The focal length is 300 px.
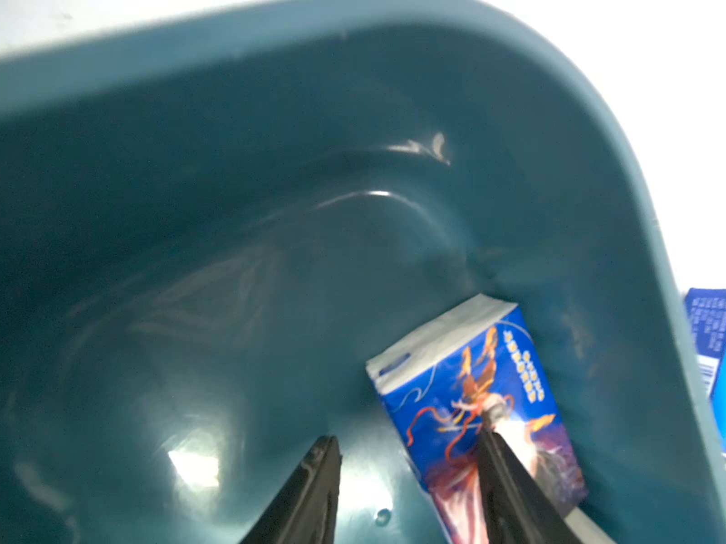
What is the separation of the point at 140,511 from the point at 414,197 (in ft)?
0.396

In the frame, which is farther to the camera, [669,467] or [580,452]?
[580,452]

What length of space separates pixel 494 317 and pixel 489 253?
0.080 ft

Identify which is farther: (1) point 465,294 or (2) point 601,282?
(1) point 465,294

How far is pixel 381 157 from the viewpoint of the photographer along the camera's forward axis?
9.5 centimetres

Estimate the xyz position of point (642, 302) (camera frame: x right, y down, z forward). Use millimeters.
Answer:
(69, 7, 67)

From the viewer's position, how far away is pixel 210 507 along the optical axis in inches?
3.90

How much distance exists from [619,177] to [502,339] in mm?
51

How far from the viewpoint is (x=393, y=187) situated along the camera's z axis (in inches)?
4.18

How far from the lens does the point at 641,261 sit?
0.211 feet

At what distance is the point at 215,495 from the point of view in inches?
3.90

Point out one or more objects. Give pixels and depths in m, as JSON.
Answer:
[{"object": "dark blue packet", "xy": [444, 376], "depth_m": 0.087}]

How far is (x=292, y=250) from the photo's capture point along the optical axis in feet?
0.329

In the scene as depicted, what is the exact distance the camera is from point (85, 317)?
3.49 inches

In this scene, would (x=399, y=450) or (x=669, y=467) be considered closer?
(x=669, y=467)

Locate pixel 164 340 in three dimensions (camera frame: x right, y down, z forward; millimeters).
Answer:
(-55, 18, 94)

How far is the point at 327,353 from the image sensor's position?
0.104m

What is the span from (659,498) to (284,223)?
0.137 meters
